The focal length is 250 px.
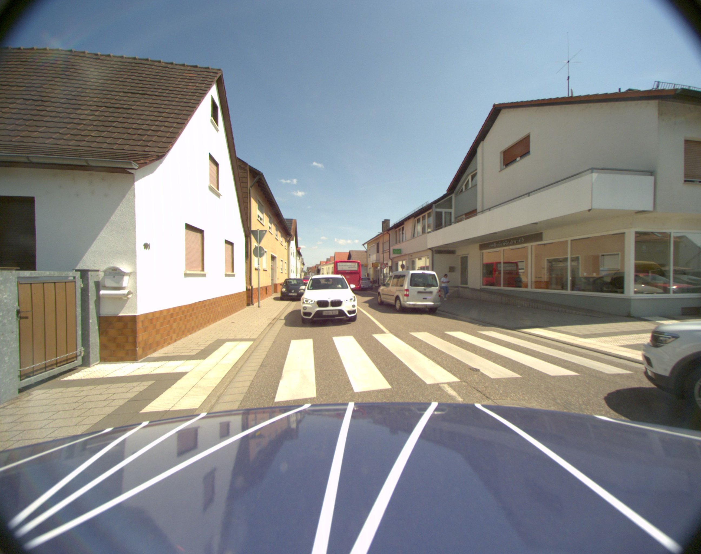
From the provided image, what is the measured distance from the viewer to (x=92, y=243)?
13.9ft

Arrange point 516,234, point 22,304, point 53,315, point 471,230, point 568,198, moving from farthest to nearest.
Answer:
point 471,230 > point 516,234 > point 568,198 > point 53,315 > point 22,304

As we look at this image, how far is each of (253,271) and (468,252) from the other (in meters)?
14.0

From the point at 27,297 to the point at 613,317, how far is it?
48.5ft

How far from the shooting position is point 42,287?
3.51m

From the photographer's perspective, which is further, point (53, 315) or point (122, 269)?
point (122, 269)

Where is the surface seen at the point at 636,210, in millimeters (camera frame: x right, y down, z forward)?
(8749, -2111, 7569)

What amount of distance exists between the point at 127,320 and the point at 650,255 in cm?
1888

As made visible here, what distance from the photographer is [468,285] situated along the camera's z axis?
58.0 feet

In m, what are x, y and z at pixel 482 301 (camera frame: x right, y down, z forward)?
(7.50, 1.26, 14.16)

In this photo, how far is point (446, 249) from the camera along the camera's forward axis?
1839 cm

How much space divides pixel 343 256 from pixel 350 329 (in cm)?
6930

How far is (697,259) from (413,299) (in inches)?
455

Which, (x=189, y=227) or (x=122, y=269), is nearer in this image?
(x=122, y=269)

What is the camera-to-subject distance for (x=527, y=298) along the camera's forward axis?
12.4 m

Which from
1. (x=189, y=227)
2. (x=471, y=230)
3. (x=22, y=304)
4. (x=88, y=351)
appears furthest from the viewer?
(x=471, y=230)

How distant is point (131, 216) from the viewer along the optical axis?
4355 millimetres

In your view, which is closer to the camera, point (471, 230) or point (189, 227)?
point (189, 227)

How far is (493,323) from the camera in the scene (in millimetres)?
8657

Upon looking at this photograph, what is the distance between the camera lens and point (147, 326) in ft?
15.6

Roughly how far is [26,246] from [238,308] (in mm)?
6792

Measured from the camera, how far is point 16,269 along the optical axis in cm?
415

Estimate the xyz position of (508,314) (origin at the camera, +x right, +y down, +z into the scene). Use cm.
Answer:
(652, 142, 1022)
